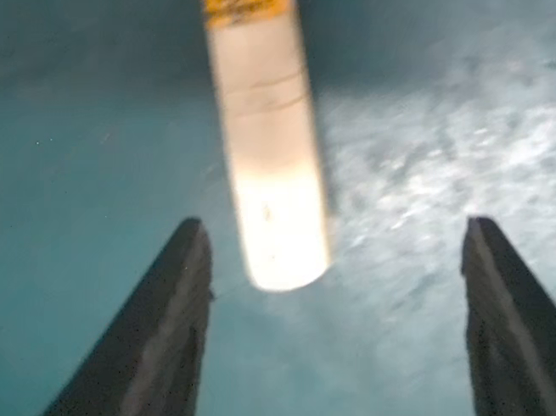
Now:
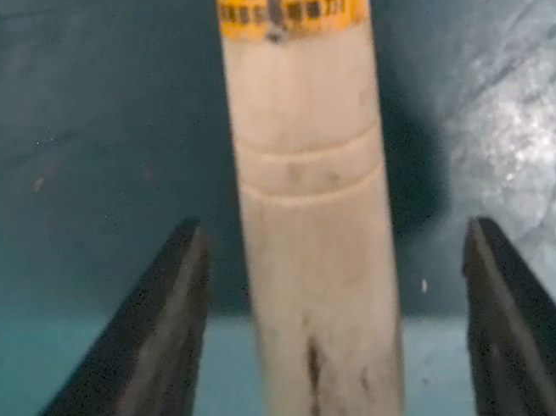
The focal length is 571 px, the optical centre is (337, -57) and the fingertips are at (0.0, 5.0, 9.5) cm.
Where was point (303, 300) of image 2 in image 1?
[259, 176]
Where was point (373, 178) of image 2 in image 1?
[301, 103]
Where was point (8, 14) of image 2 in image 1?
[84, 31]
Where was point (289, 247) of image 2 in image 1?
[249, 145]
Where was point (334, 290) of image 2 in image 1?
[278, 168]
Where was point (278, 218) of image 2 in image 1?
[243, 128]
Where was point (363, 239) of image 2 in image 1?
[294, 138]
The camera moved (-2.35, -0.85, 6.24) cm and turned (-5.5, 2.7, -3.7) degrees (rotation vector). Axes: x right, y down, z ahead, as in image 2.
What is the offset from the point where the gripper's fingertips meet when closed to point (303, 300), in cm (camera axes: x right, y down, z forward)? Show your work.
Match in image 1: (259, 176)
Lens distortion: small
Without the rotation = (259, 176) rotated by (5.5, -2.7, 3.7) degrees = (222, 110)
Disparity in y = 110 − 300 = -190 px
Pixels from centre = 110 − (-57) = 167 px
Depth = (focal length × move down − pixels from centre × move ahead) / disparity = (571 × (-0.85) − 167 × 6.24) / (-190) = (-485.35 − 1042.08) / (-190) = -1527.43 / (-190) = 8.0 cm
Right of the camera ≈ -0.5 cm
Down from the camera ≈ 4.7 cm
Offset = (right, down, depth) − fingertips = (-0.5, 4.7, 8.0) − (0.0, 5.0, 9.5) = (-0.5, -0.3, -1.5) cm
Is that point where the fingertips would close? maybe
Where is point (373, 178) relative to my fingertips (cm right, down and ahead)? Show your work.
Match in image 1: (301, 103)
Lens distortion: small
Without the rotation = (301, 103) rotated by (5.5, -2.7, 3.7) degrees = (267, 42)
Disparity in y = 42 − 178 = -136 px
Pixels from centre = 42 − (-57) = 99 px
Depth = (focal length × move down − pixels from centre × move ahead) / disparity = (571 × (-0.85) − 99 × 6.24) / (-136) = (-485.35 − 617.76) / (-136) = -1103.11 / (-136) = 8.1 cm
Right of the camera ≈ 0.5 cm
Down from the camera ≈ 3.1 cm
Offset = (right, down, depth) − fingertips = (0.5, 3.1, 8.1) − (0.0, 5.0, 9.5) = (0.5, -1.9, -1.4) cm
Is that point where the fingertips would close? no
